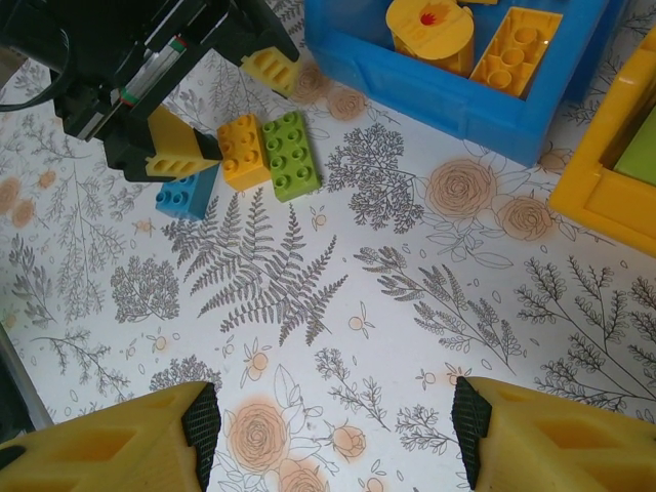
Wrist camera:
Question: Would pulling the small blue brick at (182, 199) toward the green brick at (294, 176) mean dragging it to the right in the image? Return JSON.
Answer: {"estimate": "yes"}

Question: In the camera image, is it false that the green brick at (294, 176) isn't on the small blue brick at (182, 199)'s right? Return JSON.
Answer: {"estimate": "yes"}

